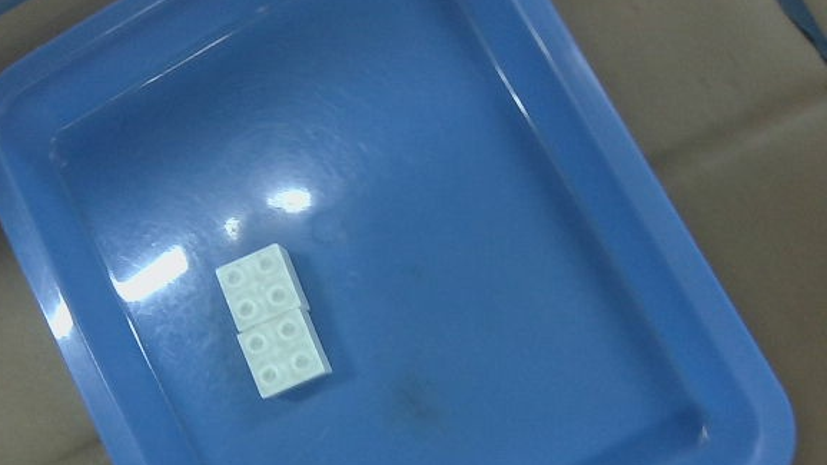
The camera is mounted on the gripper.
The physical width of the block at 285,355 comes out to 0.03 metres.
